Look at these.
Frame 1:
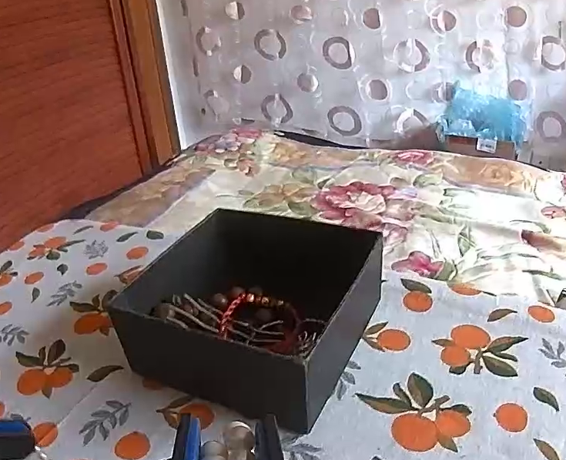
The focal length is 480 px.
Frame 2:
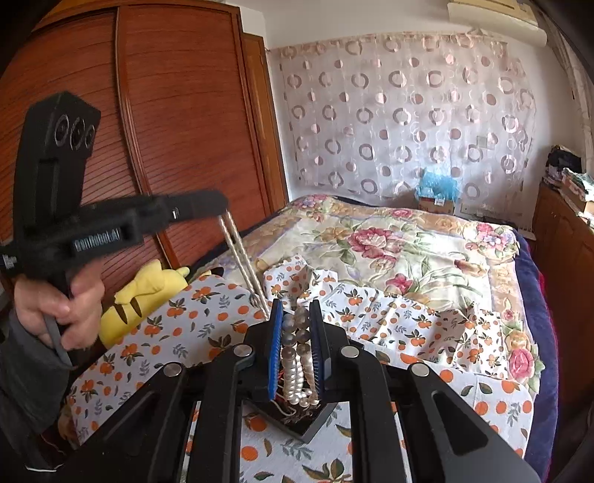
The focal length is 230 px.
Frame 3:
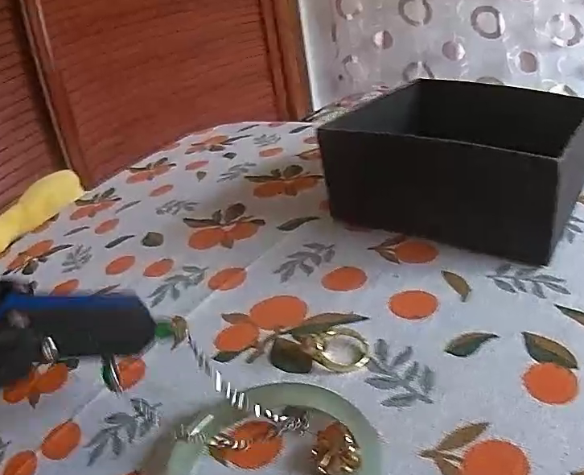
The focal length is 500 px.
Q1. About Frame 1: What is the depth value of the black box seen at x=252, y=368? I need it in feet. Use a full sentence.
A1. The black box seen at x=252, y=368 lies at roughly 0.7 feet from the camera.

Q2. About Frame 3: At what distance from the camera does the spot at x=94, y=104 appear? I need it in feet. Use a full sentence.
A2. The spot at x=94, y=104 is at a depth of 3.2 feet.

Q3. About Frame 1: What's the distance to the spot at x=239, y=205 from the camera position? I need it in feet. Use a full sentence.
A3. The camera is separated from the spot at x=239, y=205 by 4.0 feet.

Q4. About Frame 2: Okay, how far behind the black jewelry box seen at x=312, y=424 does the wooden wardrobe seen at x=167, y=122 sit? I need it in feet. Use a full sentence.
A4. Seen from the camera, the wooden wardrobe seen at x=167, y=122 lies further off than the black jewelry box seen at x=312, y=424 by about 1.9 feet.

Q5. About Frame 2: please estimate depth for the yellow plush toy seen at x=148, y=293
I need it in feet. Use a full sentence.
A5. The yellow plush toy seen at x=148, y=293 sits 2.1 feet from the camera.

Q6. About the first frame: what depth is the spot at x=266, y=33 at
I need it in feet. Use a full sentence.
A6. As far as I can tell, the spot at x=266, y=33 is 6.9 feet from the camera.

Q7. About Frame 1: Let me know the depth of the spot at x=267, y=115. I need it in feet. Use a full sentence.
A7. The camera sees the spot at x=267, y=115 at a depth of 7.5 feet.

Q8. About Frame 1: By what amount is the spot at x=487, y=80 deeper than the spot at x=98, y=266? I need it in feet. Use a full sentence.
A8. From the camera, the spot at x=487, y=80 is more distant than the spot at x=98, y=266 by 4.7 feet.

